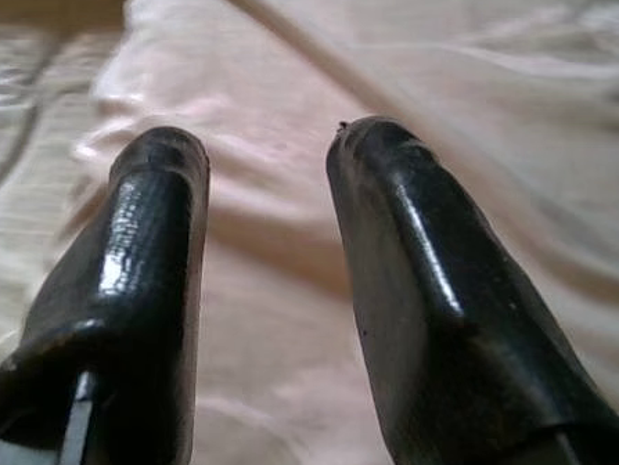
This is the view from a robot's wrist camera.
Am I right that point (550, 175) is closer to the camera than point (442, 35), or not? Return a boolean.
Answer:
True
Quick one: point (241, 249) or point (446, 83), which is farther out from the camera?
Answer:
point (446, 83)
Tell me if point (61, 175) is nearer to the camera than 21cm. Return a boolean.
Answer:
False
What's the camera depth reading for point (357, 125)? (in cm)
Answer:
9.6
